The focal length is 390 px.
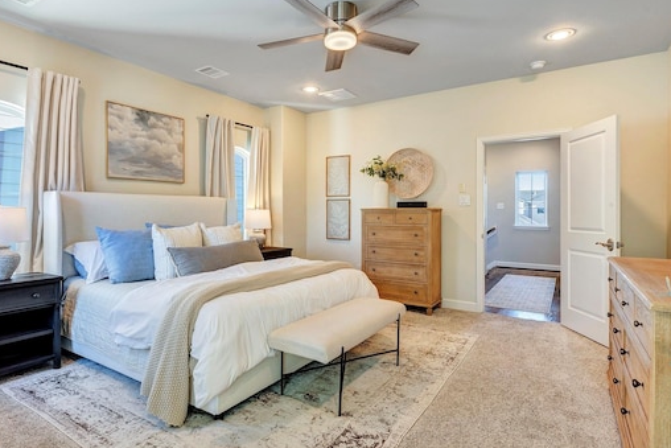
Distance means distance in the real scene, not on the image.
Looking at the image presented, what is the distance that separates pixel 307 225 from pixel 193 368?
13.5 feet

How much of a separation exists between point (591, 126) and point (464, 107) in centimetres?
145

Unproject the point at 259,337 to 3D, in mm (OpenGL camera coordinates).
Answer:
(-484, -708, -2399)

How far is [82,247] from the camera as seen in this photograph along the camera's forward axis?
3106 millimetres

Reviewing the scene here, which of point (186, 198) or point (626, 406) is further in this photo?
point (186, 198)

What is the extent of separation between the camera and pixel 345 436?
2.19 m

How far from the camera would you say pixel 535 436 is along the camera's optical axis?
229cm

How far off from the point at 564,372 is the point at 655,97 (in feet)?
9.38

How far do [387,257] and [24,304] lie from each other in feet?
12.3

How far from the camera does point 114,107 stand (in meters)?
3.72

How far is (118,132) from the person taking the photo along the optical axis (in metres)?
3.76

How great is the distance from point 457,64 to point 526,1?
1.23 m

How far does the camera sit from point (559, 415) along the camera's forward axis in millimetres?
2532

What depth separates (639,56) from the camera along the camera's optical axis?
4.05 meters

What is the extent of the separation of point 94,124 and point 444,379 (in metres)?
3.86

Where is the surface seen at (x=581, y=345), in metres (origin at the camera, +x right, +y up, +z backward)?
(2.24, -1.11, -3.81)

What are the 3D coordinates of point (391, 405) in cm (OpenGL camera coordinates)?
(35, -116, -257)

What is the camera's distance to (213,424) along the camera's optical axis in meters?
2.22

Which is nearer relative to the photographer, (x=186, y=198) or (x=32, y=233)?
(x=32, y=233)

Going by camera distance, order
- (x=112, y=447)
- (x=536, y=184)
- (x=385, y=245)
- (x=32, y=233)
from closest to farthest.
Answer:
(x=112, y=447), (x=32, y=233), (x=385, y=245), (x=536, y=184)

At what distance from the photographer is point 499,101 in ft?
15.6

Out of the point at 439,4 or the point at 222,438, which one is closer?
the point at 222,438

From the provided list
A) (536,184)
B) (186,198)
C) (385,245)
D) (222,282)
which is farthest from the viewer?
(536,184)
